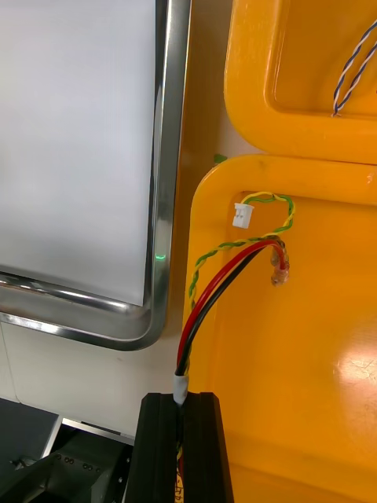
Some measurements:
Give the horizontal direction the metal tray at column 29, row 302 has to move in to be centred in the image. Answer: Right
Which way in the image, up or down, should the robot move the metal tray at column 29, row 302 to put it at the white plug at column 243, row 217? Answer: Up
Where the metal tray at column 29, row 302 is the reference, is the white plug right or left of it in the photo? Answer: Right
Is the white plug farther from or closer to the camera than the metal tray at column 29, row 302? State which. Answer: Closer
